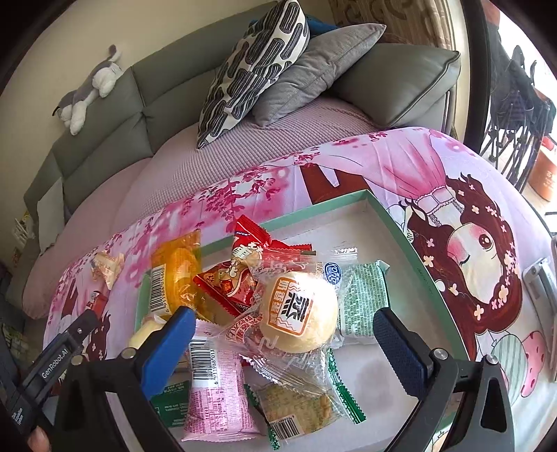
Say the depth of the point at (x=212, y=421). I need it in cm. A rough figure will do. 11 centimetres
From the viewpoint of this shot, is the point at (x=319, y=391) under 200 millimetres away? yes
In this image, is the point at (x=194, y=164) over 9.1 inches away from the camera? yes
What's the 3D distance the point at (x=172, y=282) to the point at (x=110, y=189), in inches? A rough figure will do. 34 inches
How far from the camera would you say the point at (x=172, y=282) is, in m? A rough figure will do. 0.18 metres
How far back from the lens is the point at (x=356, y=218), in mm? 229 millimetres
